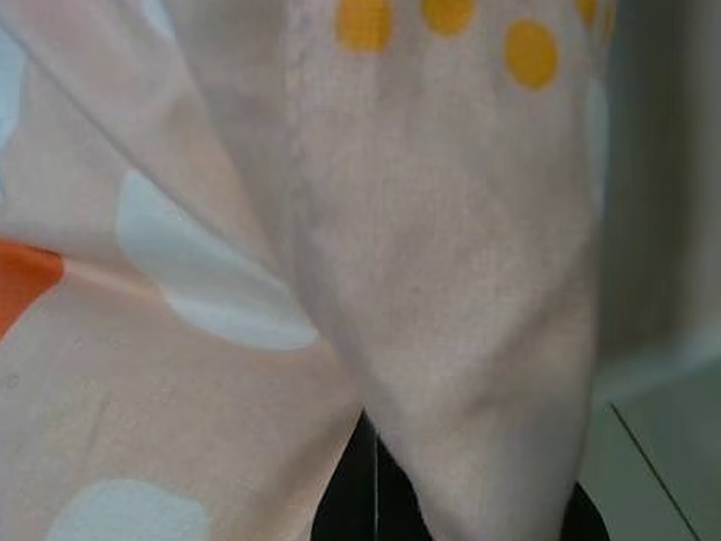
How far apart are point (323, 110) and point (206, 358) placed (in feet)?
0.211

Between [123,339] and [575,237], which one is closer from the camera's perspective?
[575,237]

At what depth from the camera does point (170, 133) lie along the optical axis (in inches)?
4.48

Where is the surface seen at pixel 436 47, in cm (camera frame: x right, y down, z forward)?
(0.8, -2.2, 6.5)

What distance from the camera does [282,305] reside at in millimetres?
113

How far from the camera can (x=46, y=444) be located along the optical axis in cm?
11.4

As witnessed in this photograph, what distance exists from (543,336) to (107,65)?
0.096 meters

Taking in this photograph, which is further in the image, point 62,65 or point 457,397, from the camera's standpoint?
point 62,65

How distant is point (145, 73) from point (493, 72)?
0.240ft

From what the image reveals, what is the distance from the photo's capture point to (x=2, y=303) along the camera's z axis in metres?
0.136

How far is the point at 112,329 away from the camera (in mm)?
124

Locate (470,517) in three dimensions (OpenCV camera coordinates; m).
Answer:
(0.010, 0.023, 0.060)

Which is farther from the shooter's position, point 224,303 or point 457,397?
point 224,303

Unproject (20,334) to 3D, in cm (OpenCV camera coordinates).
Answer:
(-6.7, 1.3, 13.0)

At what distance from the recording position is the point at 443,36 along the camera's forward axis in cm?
6.5

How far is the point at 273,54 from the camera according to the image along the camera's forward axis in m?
0.069

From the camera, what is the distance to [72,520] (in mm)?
106

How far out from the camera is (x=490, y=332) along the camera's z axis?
2.38 inches

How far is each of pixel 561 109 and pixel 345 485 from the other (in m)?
0.046

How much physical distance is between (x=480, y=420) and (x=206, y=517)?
0.058 metres

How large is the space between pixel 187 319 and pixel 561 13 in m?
0.083
